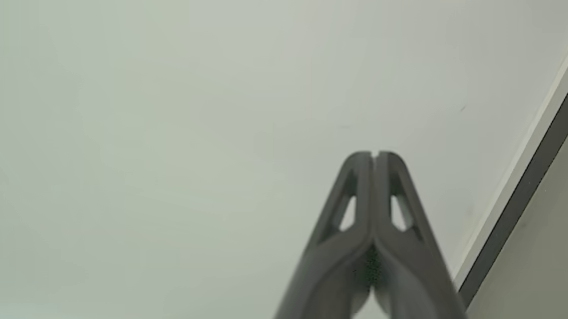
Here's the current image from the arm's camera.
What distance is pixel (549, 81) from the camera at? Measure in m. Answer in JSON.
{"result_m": 0.685}
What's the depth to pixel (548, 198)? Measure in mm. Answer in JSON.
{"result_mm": 767}
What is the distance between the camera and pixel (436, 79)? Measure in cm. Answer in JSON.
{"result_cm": 69.9}
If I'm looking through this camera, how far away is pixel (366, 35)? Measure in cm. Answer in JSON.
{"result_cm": 67.0}
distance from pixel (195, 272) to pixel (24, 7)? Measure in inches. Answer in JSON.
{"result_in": 20.5}
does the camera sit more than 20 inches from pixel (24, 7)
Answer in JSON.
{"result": true}
